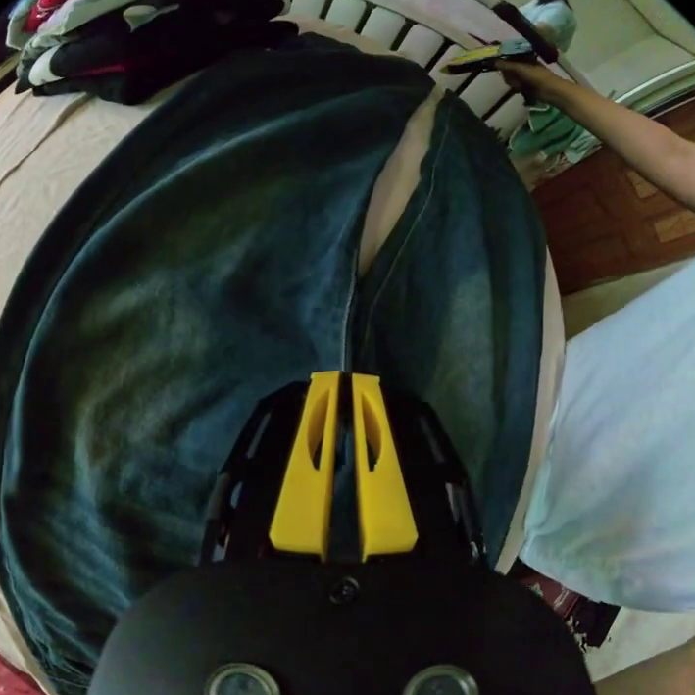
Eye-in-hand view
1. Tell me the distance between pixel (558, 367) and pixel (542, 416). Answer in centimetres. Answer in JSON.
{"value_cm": 7.9}
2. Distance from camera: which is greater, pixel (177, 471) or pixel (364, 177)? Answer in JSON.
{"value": "pixel (364, 177)"}
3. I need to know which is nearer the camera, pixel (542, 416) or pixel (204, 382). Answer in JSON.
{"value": "pixel (204, 382)"}
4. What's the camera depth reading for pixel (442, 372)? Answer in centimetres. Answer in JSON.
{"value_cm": 23.1}
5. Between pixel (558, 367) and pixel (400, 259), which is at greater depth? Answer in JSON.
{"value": "pixel (558, 367)"}
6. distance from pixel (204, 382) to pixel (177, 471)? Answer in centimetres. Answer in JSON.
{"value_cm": 6.0}
